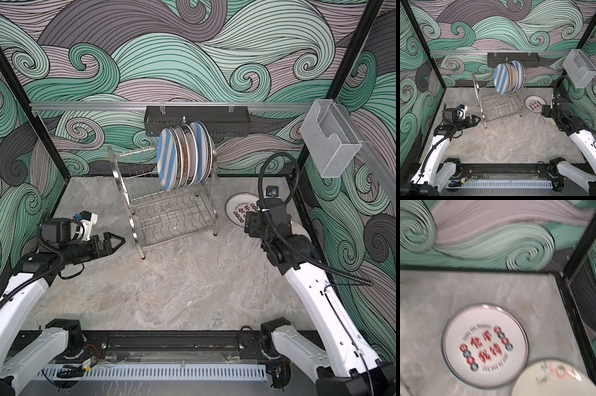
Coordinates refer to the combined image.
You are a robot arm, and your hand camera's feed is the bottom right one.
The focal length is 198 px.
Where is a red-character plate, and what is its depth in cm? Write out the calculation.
Location: (485, 346)
Endpoints: (442, 346), (528, 346)
Size in the image = 528 - 442 = 86 px
Actual size ≈ 19.6 cm
Depth = focal length · actual size / size in the image = 198 · 19.6 / 86 = 45.1 cm
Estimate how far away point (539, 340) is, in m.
0.491
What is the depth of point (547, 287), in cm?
58.7
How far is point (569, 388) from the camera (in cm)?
42.3
